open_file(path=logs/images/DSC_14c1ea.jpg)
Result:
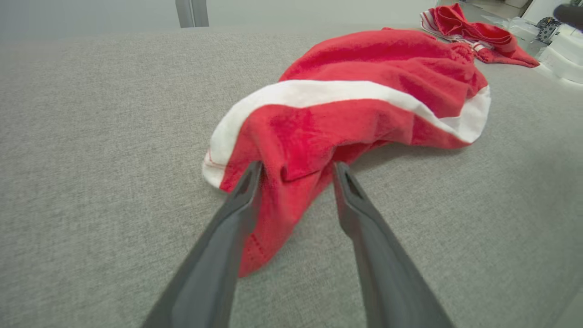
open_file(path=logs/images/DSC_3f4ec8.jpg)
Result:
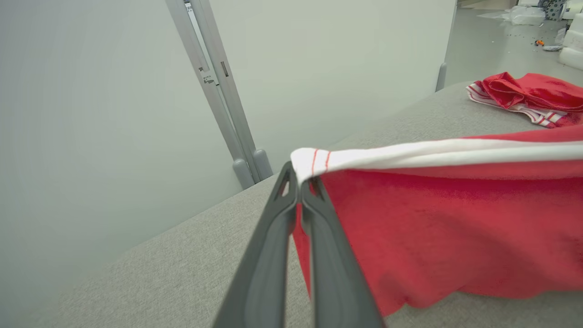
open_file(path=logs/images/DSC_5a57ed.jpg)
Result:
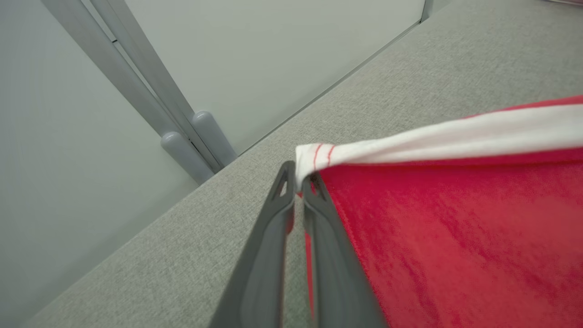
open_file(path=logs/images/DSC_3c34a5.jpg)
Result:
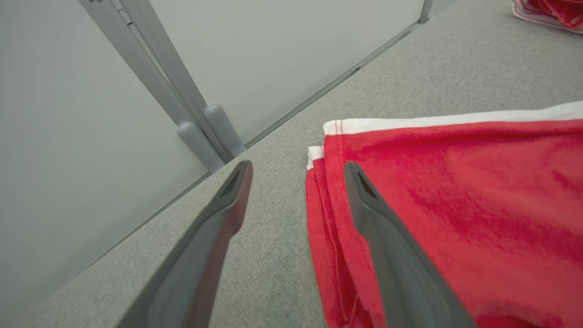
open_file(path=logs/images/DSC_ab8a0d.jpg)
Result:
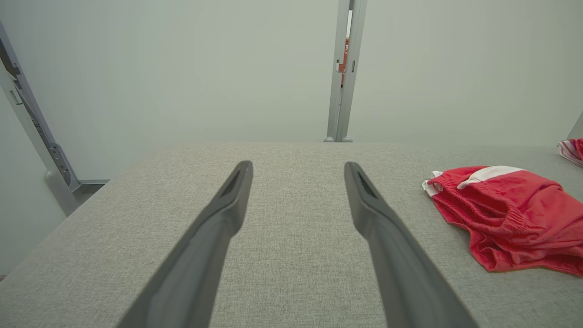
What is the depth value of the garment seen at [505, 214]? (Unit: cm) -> 21.5
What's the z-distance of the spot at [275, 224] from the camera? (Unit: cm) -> 26.4
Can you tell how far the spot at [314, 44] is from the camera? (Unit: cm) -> 65.7
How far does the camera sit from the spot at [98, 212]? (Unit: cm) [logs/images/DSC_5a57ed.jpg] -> 37.8
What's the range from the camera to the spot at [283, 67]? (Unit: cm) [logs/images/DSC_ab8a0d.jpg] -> 68.7
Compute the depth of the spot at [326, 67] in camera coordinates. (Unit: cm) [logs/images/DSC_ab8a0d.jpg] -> 69.0
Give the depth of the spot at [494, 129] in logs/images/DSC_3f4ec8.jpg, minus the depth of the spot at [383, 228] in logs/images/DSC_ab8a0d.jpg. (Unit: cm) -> 28.2
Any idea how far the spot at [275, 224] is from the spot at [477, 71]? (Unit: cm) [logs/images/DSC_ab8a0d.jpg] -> 85.3
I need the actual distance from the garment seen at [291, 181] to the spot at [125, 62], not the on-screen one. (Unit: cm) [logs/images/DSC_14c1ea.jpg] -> 22.5
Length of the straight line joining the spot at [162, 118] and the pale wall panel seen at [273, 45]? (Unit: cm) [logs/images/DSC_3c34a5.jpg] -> 26.5
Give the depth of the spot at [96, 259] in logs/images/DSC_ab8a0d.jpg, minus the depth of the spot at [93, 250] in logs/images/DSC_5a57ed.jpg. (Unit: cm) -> -18.0
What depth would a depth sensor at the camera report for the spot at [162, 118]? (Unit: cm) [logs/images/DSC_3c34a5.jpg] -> 40.8
